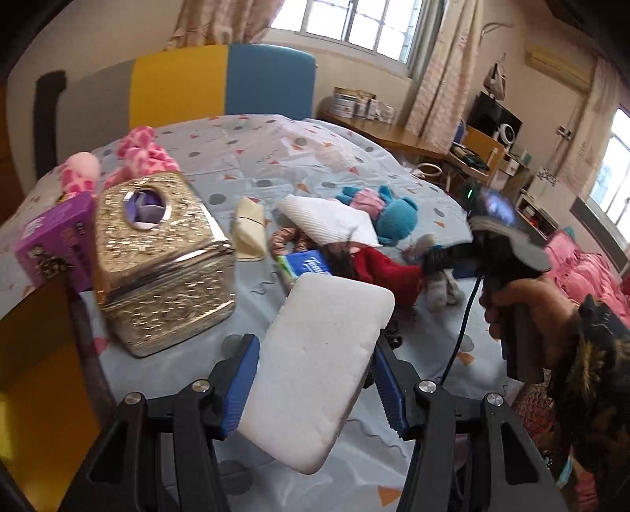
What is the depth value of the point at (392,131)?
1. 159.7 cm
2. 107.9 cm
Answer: 2.
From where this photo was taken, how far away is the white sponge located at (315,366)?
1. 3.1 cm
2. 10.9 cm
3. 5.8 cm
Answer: 2.
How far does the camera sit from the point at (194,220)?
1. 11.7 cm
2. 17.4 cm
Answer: 2.
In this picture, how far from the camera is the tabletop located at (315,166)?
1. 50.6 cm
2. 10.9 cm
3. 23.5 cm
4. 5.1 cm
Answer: 1.
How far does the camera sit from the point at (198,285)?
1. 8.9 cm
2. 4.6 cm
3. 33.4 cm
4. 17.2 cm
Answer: 4.
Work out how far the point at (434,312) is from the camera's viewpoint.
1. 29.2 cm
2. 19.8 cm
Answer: 1.
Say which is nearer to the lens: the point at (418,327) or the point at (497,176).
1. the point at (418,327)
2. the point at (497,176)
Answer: 1.
